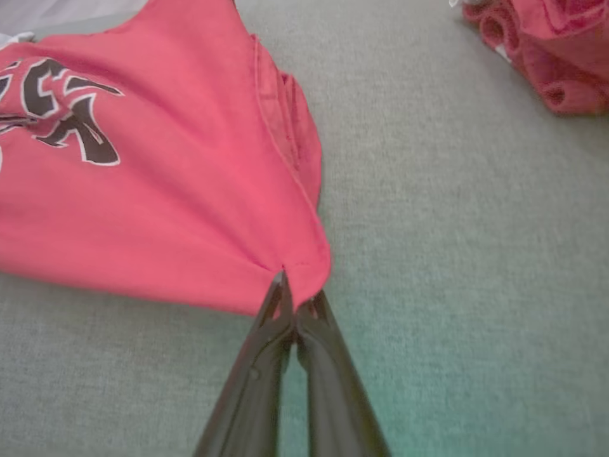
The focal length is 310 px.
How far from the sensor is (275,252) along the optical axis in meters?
0.14

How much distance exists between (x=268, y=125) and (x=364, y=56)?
4.35 inches

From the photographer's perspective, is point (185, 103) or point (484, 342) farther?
point (185, 103)

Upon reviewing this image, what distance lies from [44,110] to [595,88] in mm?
330

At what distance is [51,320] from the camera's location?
0.15 meters

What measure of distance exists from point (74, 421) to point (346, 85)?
0.796 ft

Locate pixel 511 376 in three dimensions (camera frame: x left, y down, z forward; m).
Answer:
(-0.085, 0.061, 0.124)

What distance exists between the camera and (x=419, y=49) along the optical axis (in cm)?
23.5

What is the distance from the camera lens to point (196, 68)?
20.2cm

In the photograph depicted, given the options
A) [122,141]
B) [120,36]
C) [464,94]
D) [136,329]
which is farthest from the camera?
[120,36]

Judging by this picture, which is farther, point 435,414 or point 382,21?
point 382,21

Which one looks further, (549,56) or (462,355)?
(549,56)

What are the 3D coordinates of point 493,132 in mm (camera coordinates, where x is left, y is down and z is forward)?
(-108, -55, 187)

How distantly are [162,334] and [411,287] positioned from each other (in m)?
0.12

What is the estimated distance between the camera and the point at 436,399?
0.403ft

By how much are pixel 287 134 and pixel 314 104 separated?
0.05m

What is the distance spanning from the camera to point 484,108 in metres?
0.20

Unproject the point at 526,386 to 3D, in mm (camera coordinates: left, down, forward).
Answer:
(-90, 64, 122)

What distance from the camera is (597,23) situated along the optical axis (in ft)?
0.48

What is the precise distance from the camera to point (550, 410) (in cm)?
11.8

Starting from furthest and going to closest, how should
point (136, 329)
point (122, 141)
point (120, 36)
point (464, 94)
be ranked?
point (120, 36) → point (464, 94) → point (122, 141) → point (136, 329)

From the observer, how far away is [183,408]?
128 mm

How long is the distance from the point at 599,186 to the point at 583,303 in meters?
0.07
